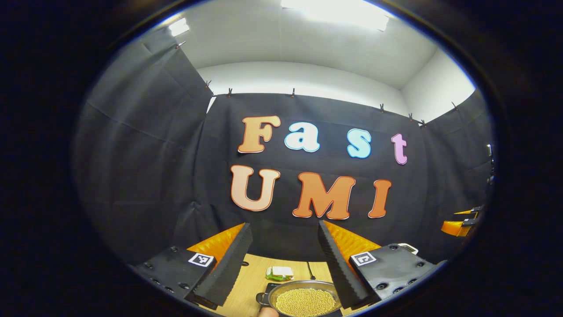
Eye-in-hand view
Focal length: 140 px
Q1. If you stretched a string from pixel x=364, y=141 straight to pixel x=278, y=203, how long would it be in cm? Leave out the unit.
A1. 65.4

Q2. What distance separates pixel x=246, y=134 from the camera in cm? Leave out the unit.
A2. 81.8

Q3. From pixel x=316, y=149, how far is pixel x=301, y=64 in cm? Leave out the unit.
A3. 152.6

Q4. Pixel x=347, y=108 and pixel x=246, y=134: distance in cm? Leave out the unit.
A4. 68.0

